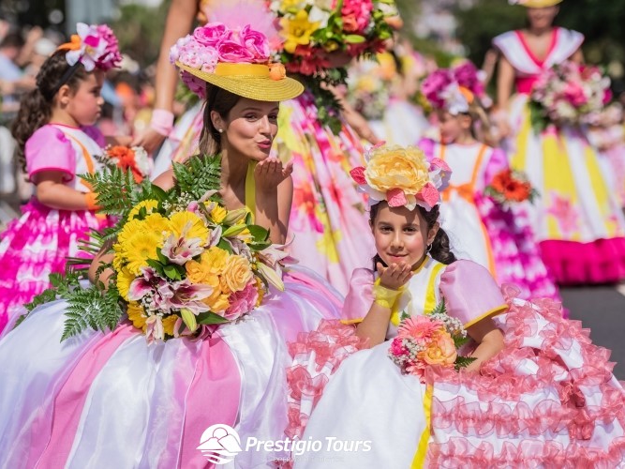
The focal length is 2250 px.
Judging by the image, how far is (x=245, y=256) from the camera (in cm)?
804

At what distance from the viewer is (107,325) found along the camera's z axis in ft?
25.9

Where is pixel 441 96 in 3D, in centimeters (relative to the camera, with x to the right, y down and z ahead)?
(89, -95, 1554)

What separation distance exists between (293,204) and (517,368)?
13.2 ft

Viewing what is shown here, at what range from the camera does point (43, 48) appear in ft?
104

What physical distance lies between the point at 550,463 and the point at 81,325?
1.75m

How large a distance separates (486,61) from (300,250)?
9.52 meters

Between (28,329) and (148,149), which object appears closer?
(28,329)

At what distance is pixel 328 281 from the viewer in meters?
10.0

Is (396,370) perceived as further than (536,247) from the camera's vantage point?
No

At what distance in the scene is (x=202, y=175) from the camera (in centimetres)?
843

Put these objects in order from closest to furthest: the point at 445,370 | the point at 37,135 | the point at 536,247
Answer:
the point at 445,370 → the point at 37,135 → the point at 536,247

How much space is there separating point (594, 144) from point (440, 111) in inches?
153

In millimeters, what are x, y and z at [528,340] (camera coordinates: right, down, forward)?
(724, 357, 7563)

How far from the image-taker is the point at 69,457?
7.31 m

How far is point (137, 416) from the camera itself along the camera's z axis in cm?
737

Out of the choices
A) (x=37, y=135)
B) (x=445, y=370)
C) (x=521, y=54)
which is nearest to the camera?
(x=445, y=370)

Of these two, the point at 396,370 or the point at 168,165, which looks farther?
the point at 168,165

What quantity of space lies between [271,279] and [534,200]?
936 centimetres

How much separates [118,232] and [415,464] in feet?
5.59

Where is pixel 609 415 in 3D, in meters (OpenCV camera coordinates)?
(0.97, 0.59, 7.36)

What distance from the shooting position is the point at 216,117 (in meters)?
9.00

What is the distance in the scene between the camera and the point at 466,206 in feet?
47.4
